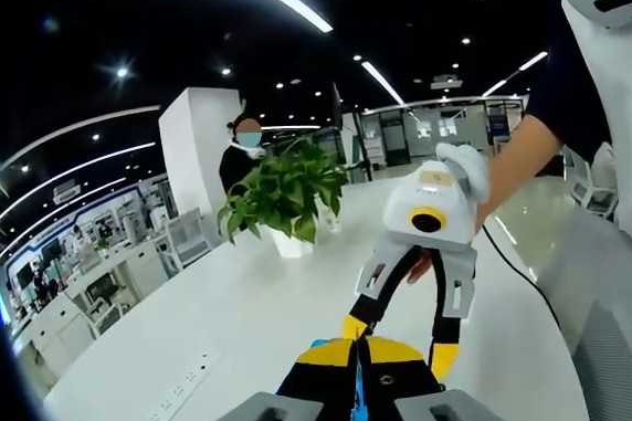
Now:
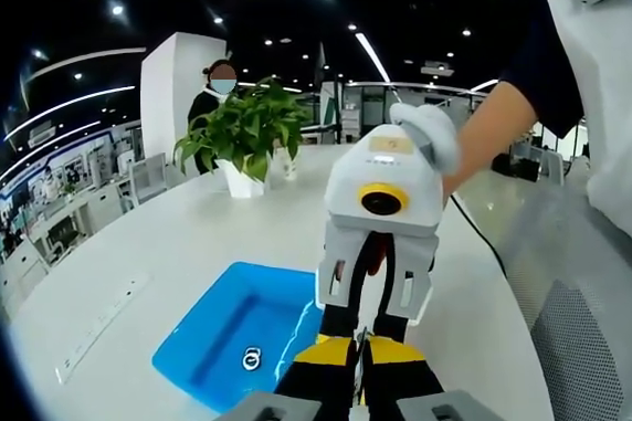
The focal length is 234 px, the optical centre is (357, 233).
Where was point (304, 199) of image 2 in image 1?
[355, 253]
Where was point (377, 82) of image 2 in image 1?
[391, 106]
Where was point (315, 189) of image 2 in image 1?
[363, 242]
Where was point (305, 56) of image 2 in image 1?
[318, 93]
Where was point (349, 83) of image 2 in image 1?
[365, 112]
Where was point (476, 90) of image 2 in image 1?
[488, 94]
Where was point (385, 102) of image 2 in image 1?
[403, 124]
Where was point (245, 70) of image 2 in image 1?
[262, 115]
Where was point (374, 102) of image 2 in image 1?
[392, 126]
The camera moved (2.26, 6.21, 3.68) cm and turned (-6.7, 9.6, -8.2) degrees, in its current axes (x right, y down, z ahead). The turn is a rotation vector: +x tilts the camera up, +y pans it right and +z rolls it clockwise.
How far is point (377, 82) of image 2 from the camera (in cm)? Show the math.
Match in image 1: (391, 106)
Lens distortion: too large to triangulate
Depth ≈ 486.6 cm
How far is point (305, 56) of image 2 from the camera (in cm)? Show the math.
Match in image 1: (318, 93)
Lens distortion: too large to triangulate
Depth ≈ 370.1 cm
